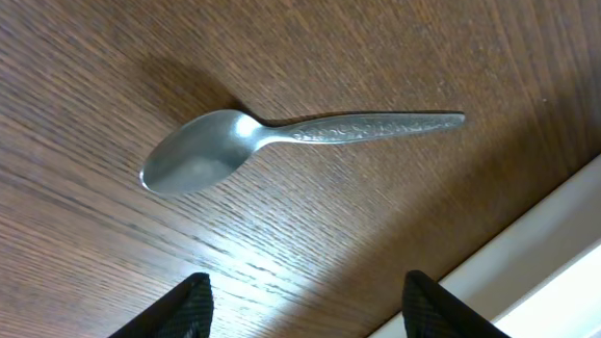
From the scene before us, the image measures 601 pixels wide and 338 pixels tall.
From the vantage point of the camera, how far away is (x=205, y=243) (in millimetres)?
148

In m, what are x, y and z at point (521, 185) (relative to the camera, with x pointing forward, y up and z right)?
(0.183, -0.009, 0.123)

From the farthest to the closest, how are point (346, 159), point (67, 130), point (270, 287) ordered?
point (270, 287), point (346, 159), point (67, 130)

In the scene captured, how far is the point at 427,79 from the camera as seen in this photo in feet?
0.441

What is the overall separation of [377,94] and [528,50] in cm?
7.0

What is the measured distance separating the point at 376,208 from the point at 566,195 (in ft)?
0.362

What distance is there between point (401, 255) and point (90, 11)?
17.4 centimetres

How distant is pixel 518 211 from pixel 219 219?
0.560 feet

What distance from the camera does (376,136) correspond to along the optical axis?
140 millimetres

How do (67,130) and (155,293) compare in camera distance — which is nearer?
(67,130)

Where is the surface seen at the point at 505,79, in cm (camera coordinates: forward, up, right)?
(14.4, 3.9, 9.0)

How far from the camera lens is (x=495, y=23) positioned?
129 millimetres

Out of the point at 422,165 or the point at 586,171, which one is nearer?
the point at 422,165

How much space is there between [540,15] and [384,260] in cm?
13.4

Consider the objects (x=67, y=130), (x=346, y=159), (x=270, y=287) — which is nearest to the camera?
(x=67, y=130)

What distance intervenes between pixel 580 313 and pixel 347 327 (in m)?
0.143

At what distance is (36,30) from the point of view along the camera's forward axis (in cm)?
9.5

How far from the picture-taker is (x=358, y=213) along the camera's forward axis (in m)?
0.162

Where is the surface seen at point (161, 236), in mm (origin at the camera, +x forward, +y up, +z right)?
(140, -28, -57)

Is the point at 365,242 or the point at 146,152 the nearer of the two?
the point at 146,152

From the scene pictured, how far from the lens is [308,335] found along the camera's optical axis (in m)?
0.203

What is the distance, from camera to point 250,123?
0.403 feet

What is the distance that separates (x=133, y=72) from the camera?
107mm
